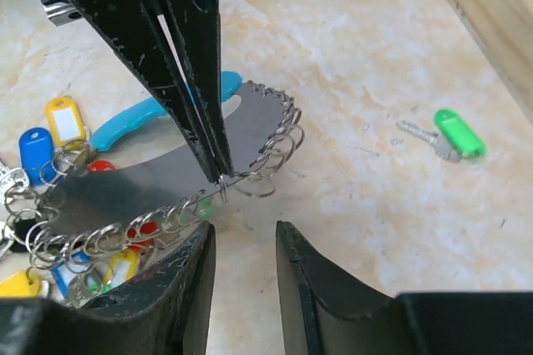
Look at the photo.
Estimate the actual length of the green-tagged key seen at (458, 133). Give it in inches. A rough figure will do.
Looks like 2 in.

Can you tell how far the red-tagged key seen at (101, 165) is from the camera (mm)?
The red-tagged key seen at (101, 165) sits about 259 mm away.

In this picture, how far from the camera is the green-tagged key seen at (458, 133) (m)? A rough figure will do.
Around 0.29 m.

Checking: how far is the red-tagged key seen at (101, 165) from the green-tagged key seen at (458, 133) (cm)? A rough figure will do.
They're about 26 cm apart.

